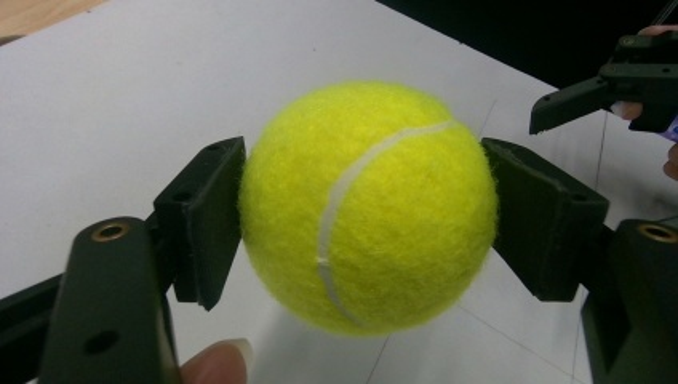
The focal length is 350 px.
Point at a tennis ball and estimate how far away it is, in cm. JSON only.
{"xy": [368, 204], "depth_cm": 7.6}
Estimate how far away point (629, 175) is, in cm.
27.6
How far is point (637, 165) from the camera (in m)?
0.28
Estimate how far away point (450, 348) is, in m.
0.17
